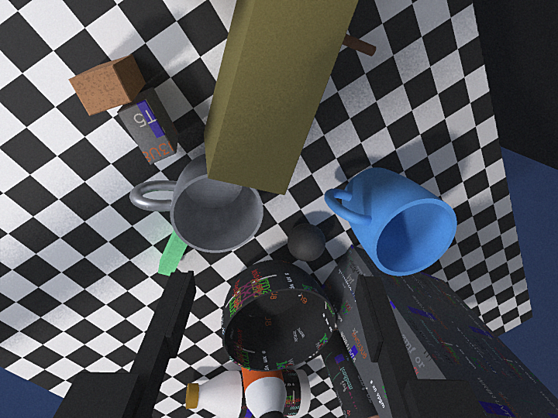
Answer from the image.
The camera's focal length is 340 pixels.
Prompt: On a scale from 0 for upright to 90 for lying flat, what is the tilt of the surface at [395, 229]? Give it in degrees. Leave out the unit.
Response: 6

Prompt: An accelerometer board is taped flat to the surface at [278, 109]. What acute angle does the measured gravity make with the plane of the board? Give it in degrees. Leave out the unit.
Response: 90

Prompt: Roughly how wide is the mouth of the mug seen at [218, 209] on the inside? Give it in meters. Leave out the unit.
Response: 0.072

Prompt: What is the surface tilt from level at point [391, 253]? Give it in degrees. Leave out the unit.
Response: 88

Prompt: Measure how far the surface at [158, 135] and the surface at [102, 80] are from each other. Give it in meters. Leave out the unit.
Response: 0.054

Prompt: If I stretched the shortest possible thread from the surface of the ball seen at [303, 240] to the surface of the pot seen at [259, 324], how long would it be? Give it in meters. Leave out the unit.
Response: 0.011

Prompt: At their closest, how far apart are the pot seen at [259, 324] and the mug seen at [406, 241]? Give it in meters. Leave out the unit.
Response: 0.066

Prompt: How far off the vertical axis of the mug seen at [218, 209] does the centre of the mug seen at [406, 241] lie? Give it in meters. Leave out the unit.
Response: 0.181

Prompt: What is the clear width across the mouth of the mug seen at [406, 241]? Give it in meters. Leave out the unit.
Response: 0.077

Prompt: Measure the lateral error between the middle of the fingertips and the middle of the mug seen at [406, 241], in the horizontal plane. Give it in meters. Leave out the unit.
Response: 0.180

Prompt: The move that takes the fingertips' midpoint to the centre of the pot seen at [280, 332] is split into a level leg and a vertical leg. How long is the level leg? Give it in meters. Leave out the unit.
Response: 0.207

